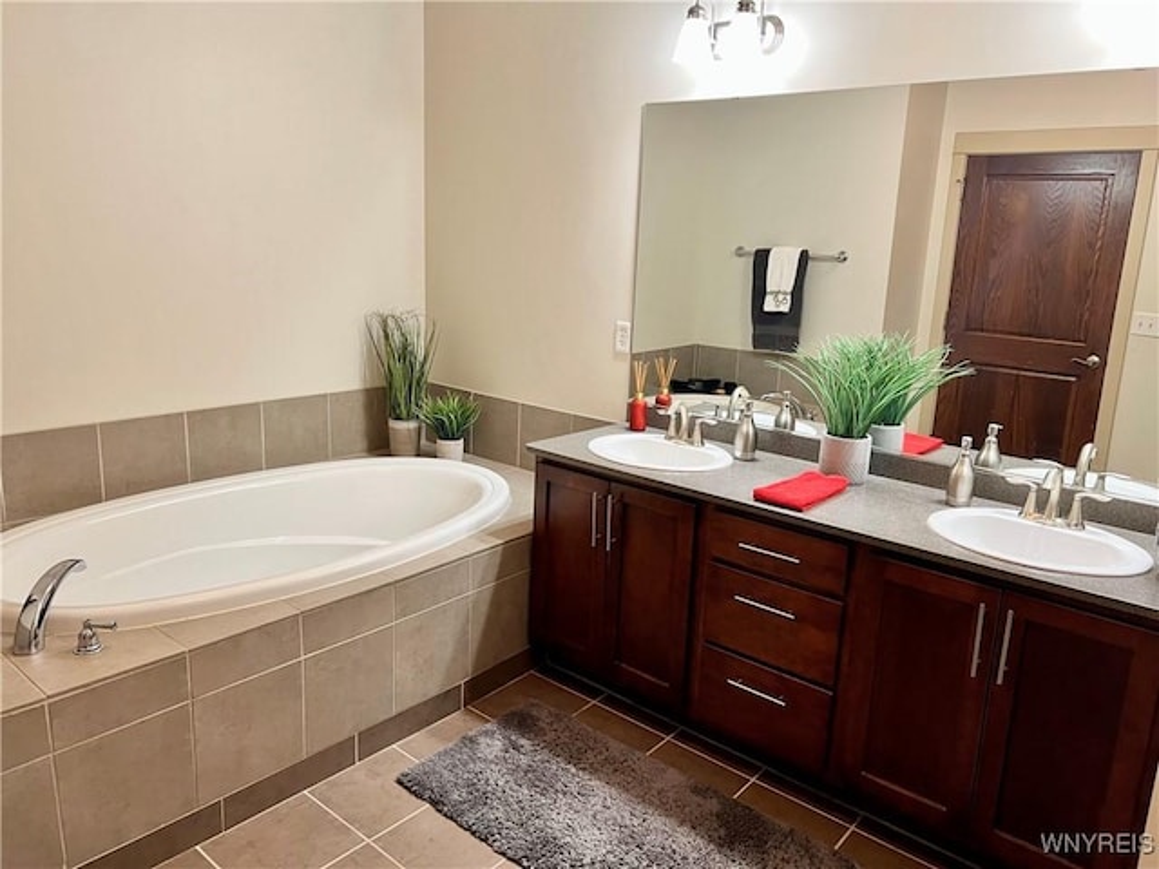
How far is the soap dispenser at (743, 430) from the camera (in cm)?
261.1
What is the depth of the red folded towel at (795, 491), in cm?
221.1
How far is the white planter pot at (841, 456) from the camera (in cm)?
236.7
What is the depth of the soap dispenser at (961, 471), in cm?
219.1
